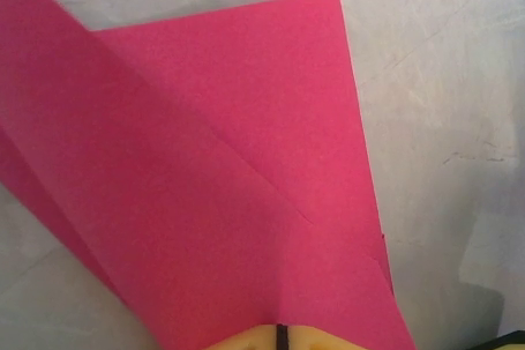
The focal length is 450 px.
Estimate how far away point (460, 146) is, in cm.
13.0
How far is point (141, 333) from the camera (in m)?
0.08
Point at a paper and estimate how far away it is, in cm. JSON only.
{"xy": [141, 138], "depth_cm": 7.3}
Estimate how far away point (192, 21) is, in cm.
7.8
